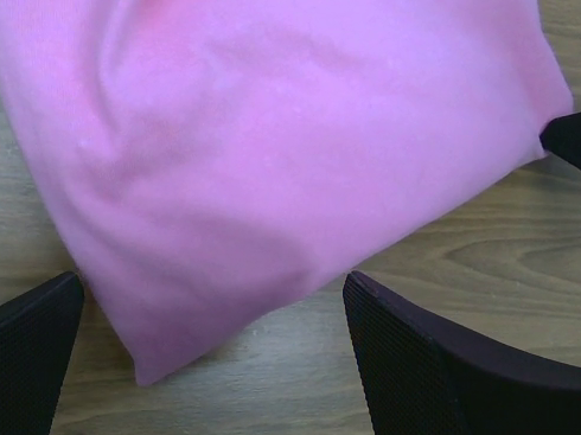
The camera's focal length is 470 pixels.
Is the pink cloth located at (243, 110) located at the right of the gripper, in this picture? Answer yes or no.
yes
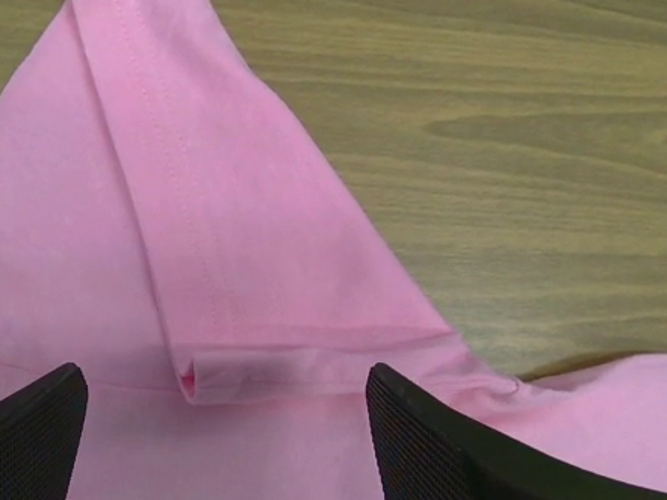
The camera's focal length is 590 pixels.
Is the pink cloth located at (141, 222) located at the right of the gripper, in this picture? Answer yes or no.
no
